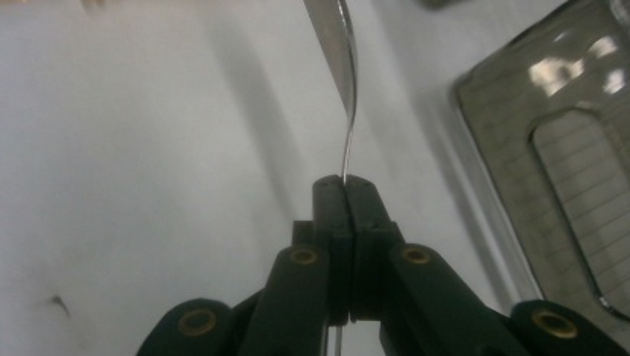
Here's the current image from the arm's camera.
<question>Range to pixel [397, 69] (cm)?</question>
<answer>Looks like 16.4 cm.</answer>
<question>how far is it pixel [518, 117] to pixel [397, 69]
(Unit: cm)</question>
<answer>Roughly 5.8 cm in a straight line.</answer>
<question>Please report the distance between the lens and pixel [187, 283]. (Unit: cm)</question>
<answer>About 13.5 cm from the camera.</answer>
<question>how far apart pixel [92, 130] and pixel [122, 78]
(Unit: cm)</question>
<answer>Approximately 2.5 cm.</answer>
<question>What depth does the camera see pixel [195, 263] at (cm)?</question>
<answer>Around 13.6 cm.</answer>
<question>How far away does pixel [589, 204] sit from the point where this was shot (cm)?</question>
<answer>The camera is 12.5 cm from pixel [589, 204].</answer>
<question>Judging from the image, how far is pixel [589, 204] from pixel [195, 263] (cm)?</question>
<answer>15.5 cm or so.</answer>
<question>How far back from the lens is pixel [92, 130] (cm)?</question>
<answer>That's 13.4 cm.</answer>
